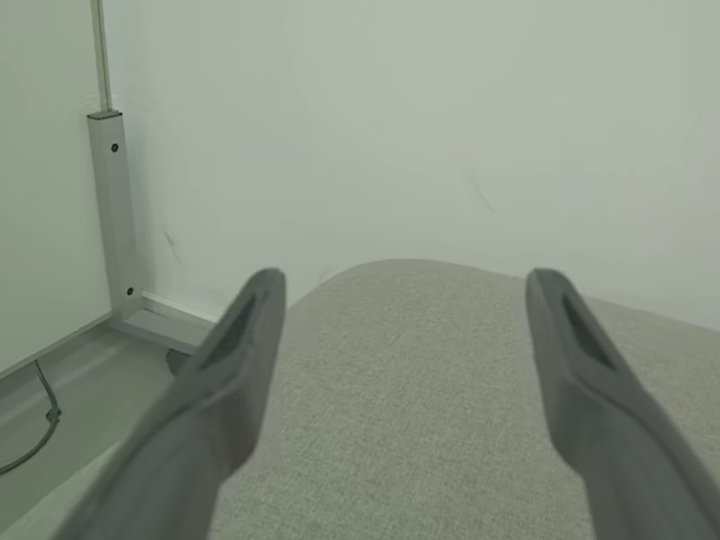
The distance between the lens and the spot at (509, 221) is 62.6 cm.
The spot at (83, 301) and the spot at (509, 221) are 55.9 cm apart.
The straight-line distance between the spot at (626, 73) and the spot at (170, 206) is 59.1 cm.
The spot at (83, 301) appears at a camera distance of 82.2 cm.
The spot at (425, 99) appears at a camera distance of 61.6 cm.
